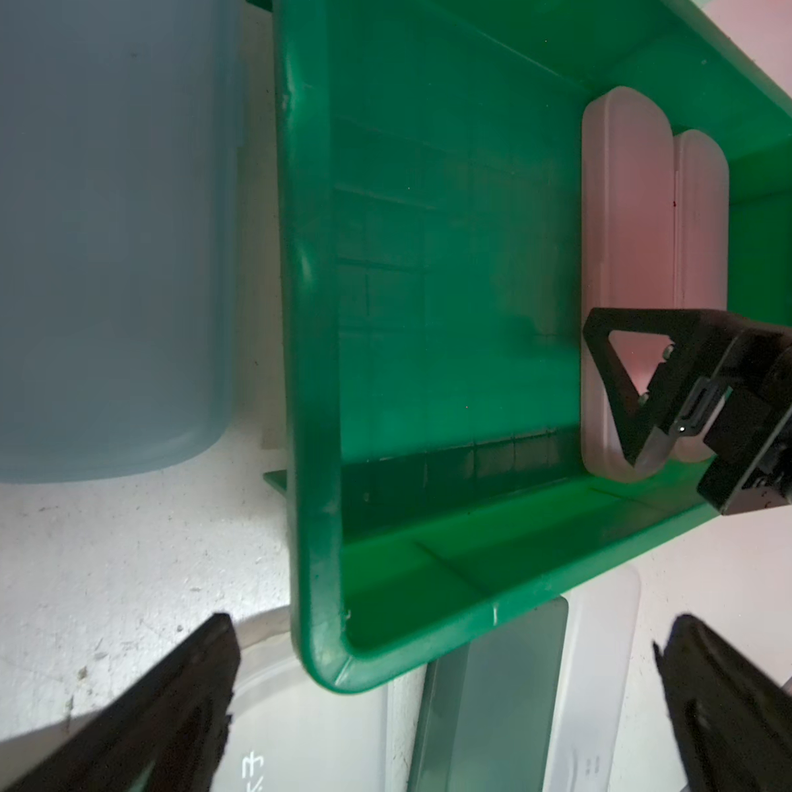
Operator: left or right to line up w/ the pink translucent pencil case located at column 655, row 179?
Robot: My answer: right.
Operator: How much approach distance remains between the fingertips and the pink translucent pencil case located at column 655, row 179?
Robot: About 0.235 metres, forward only.
Operator: To aim straight at the pink translucent pencil case located at column 655, row 179, how far up or down in the tool frame should the gripper travel?
Robot: It's 0.073 metres up.
